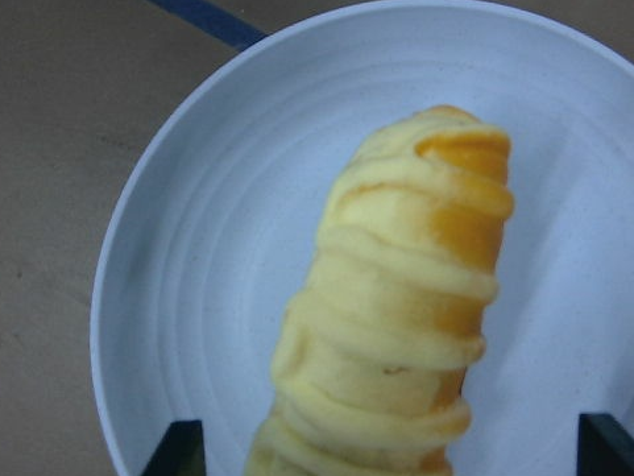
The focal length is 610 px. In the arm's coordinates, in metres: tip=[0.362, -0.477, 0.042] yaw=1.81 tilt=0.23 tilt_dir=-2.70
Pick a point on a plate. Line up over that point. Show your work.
Plate: pixel (624, 314)
Where the gripper would land: (387, 433)
Error right in the picture: about 0.077 m
Error up in the picture: about 0.028 m
Picture right, in the arm's axes = (cos(yaw), sin(yaw)) = (cos(1.81), sin(1.81)) = (-0.237, 0.972)
Picture up, in the arm's axes = (-sin(yaw), cos(yaw)) = (-0.972, -0.237)
Move = error right * picture right + error up * picture up = 0.077 * (-0.237, 0.972) + 0.028 * (-0.972, -0.237) = (-0.045, 0.068) m
Target = tip + move = (0.362, -0.477) + (-0.045, 0.068) = (0.317, -0.409) m
Distance to move = sqrt((-0.045)^2 + 0.068^2) = 0.082 m
Lined up already (within 0.02 m)? 0.082 >= 0.02, so no
